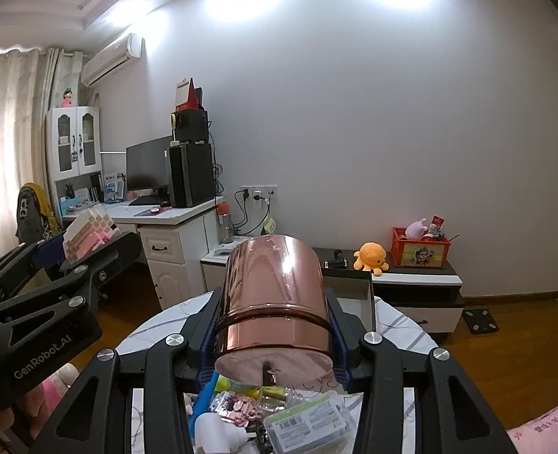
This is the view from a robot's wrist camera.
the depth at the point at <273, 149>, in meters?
1.436 meters.

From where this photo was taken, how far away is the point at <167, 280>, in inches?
50.1 inches.

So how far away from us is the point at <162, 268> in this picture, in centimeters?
125.2 centimeters.

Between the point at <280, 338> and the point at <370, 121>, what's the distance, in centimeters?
143.2 centimeters.

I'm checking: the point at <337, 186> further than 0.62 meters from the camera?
Yes.

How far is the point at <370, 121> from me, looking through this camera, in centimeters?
123.4 centimeters.

